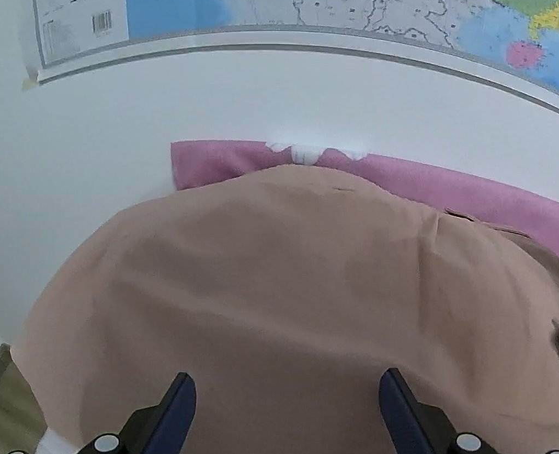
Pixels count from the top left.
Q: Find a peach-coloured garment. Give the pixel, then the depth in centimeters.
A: (312, 307), 15.8 centimetres
